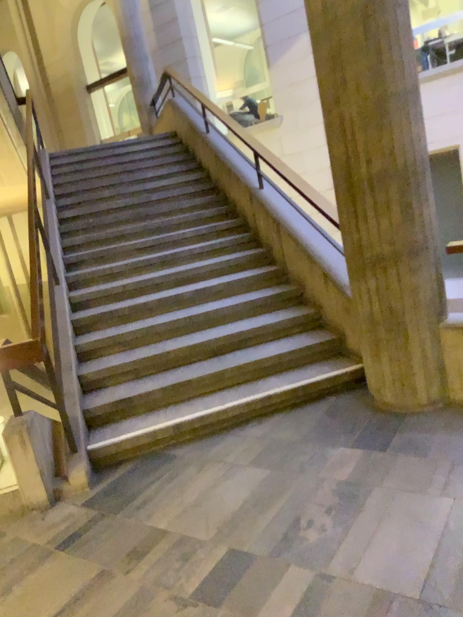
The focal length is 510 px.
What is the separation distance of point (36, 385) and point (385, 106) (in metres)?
2.64

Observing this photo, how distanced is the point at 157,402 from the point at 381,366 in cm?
155

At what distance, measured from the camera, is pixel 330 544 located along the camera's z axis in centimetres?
208

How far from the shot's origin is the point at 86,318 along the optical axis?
14.0 ft

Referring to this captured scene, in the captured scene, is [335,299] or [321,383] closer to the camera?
[321,383]

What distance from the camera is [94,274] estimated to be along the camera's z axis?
189 inches

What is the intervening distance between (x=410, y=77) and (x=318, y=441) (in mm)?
2081

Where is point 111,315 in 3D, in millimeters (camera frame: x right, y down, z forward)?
(-1016, 119, 4332)

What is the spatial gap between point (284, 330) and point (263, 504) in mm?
1836

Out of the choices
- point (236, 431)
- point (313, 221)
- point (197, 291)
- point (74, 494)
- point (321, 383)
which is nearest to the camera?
point (74, 494)

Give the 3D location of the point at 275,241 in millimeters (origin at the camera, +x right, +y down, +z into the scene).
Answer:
(415, -566, 4742)

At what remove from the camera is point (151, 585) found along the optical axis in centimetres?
208

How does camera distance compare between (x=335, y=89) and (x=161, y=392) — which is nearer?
(x=335, y=89)

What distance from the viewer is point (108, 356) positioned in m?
3.90

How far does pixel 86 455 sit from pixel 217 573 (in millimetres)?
1381

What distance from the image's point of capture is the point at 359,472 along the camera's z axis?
2.55 m

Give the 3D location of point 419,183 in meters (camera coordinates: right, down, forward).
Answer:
(1.06, -0.66, 2.85)

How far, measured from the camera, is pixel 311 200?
399 centimetres

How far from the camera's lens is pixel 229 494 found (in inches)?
102

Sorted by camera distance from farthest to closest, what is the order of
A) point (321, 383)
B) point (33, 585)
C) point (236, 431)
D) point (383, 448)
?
point (321, 383), point (236, 431), point (383, 448), point (33, 585)

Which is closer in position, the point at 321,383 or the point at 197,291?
the point at 321,383

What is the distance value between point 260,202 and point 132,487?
302 cm

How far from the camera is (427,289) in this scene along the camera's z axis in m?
2.93
